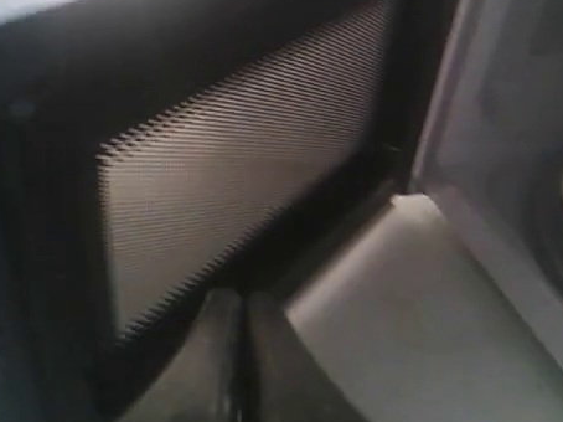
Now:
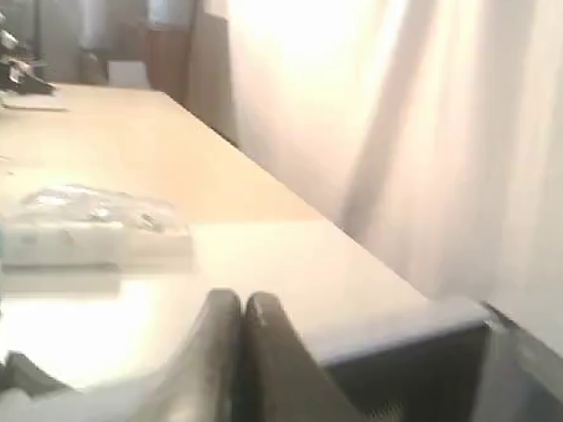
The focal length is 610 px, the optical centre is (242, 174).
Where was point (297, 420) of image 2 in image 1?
on the gripper
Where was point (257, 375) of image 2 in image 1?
on the gripper
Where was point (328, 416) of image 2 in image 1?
on the gripper
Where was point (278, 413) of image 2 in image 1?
on the gripper
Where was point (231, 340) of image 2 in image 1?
on the gripper
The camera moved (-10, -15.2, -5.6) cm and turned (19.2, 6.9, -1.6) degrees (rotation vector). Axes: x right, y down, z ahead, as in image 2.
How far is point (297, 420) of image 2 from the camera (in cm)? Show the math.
Same point in image 1: it moves with the camera, so can't triangulate
Depth ~ 7.5 cm
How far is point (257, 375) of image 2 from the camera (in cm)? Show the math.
Same point in image 1: it moves with the camera, so can't triangulate
Depth ~ 8.9 cm
